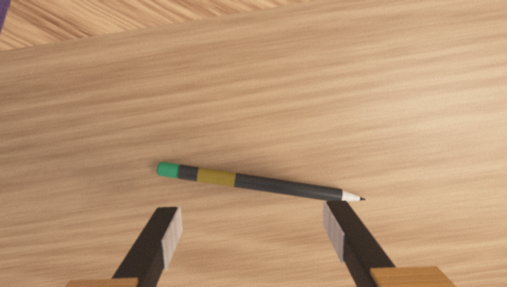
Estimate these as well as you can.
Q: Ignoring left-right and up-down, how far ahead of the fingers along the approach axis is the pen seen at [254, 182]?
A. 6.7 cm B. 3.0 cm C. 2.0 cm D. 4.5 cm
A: B. 3.0 cm
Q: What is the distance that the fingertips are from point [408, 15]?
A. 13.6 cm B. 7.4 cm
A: A. 13.6 cm
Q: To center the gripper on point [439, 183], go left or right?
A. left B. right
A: B. right
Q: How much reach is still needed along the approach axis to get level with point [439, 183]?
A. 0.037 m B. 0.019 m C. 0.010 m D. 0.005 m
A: A. 0.037 m
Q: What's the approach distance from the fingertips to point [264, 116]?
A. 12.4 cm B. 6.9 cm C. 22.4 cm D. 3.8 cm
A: D. 3.8 cm
